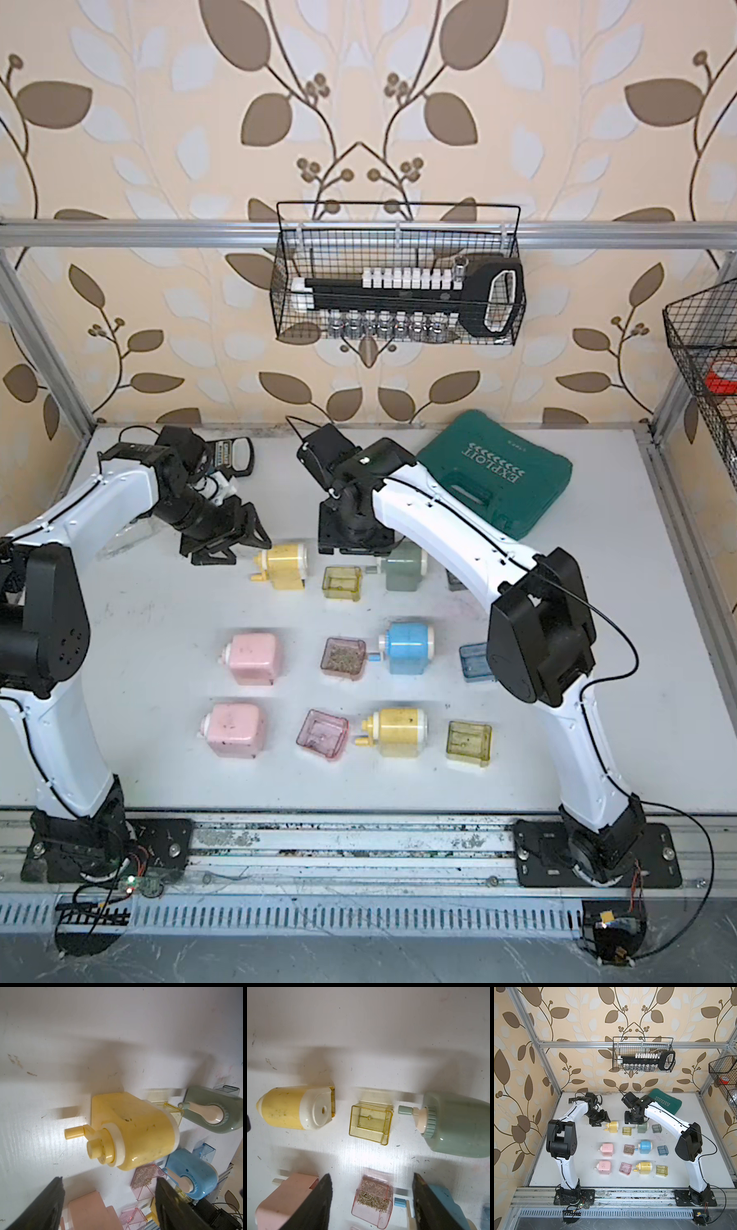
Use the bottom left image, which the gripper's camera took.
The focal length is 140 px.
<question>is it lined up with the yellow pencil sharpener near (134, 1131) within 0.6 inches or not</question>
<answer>No.</answer>
